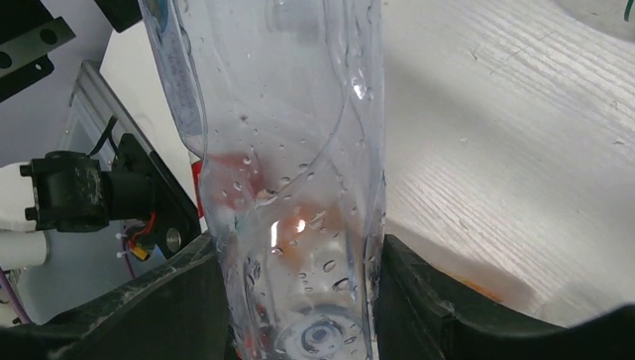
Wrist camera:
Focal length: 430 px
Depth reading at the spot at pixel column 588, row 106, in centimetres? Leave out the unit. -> 26.5
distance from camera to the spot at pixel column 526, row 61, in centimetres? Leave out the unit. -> 28.7
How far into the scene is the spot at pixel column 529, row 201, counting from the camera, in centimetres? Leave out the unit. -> 28.7
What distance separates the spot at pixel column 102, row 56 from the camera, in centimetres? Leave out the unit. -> 70.4
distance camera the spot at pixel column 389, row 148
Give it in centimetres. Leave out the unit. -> 35.2
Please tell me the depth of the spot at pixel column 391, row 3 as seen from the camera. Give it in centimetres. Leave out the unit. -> 34.9
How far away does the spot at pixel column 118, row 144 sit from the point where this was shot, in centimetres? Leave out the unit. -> 61.6
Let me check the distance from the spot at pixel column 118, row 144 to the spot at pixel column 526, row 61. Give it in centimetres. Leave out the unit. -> 54.3
